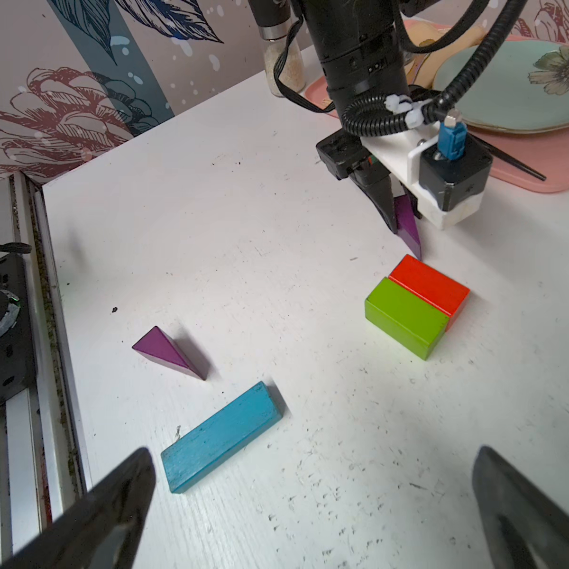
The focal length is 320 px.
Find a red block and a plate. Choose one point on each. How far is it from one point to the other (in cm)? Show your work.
Red block: pixel (416, 277), depth ~ 26.8 cm
Plate: pixel (542, 87), depth ~ 40.2 cm
Offset across the image ~ 30.2 cm
Depth offset = 40.2 - 26.8 = 13.4 cm
Straight-line distance = sqrt(offset across the image**2 + depth offset**2) = sqrt(30.2**2 + 13.4**2) = 33.0 cm
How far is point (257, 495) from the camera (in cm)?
22.9
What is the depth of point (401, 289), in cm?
26.4
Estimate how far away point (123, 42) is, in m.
0.52
